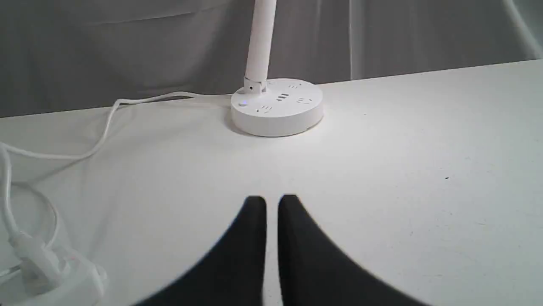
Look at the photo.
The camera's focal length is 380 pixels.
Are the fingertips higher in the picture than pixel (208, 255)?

yes

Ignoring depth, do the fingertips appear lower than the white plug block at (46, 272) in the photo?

no

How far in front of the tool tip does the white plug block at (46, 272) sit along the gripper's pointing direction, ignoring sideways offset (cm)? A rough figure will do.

14 centimetres

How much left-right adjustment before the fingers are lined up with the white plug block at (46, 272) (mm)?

left: 173 millimetres

